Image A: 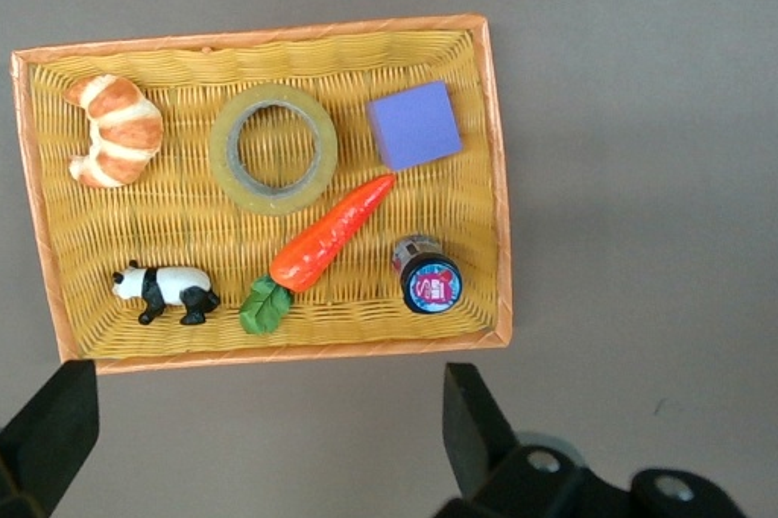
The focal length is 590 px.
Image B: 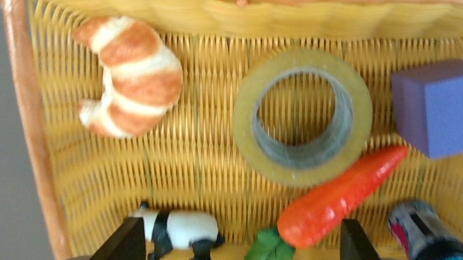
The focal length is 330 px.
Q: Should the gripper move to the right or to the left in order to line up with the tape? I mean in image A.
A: left
